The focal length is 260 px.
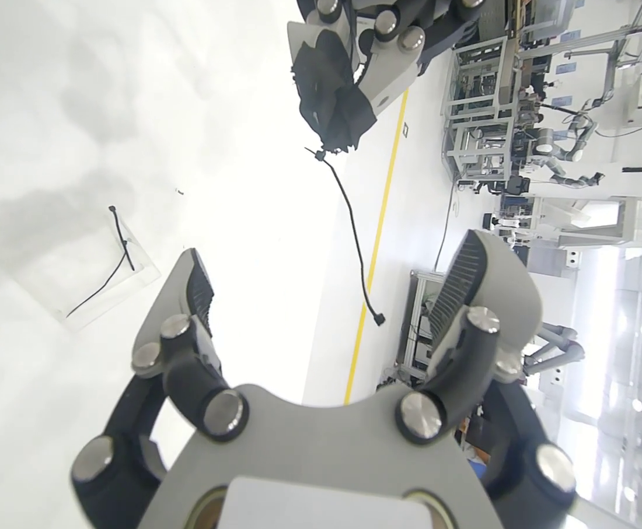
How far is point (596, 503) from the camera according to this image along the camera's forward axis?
14.465 feet

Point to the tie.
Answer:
(352, 216)

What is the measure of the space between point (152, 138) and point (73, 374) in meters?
0.28

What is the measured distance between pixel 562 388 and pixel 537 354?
8.477 ft

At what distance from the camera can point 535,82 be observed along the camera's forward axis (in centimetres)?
330.2

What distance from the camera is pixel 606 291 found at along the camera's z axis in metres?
4.42

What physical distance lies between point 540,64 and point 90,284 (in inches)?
205.72

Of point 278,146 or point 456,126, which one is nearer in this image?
point 278,146

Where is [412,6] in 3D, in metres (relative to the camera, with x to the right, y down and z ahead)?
(0.035, -0.100, 0.087)

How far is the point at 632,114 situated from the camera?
366.6 cm

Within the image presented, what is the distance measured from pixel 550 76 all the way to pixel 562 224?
111.04 inches

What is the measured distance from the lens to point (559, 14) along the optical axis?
260.1 centimetres

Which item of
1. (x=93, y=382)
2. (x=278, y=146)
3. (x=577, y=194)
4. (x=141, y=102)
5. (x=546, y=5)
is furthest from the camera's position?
(x=577, y=194)

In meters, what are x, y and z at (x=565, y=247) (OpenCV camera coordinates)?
(4.788, -0.382, 4.984)

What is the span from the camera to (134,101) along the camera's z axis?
28.5cm

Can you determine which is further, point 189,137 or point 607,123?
point 607,123

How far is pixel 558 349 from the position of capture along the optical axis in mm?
2957

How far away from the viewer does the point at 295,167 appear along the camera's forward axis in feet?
1.66
